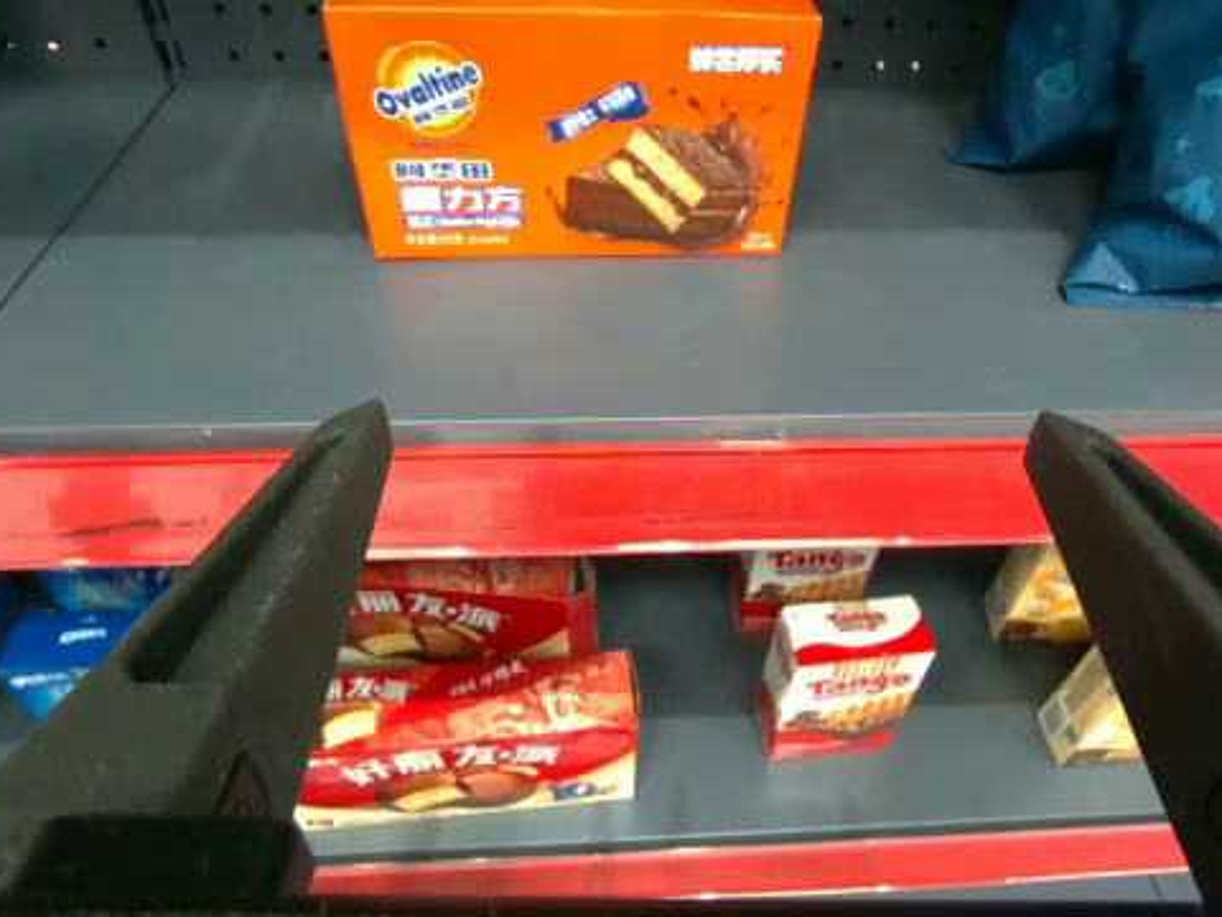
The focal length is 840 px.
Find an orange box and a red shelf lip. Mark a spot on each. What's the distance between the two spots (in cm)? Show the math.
Orange box: at (576, 128), depth ≈ 30.2 cm
Red shelf lip: at (95, 508), depth ≈ 27.1 cm
Gap in the image plane ≈ 20.5 cm
Depth gap = 30.2 − 27.1 = 3.1 cm
Distance = √(gap in the image plane² + depth gap²) = √(20.5² + 3.1²) = 20.7 cm
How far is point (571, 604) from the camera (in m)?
0.581
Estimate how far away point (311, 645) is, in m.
0.095
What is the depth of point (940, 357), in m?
0.316
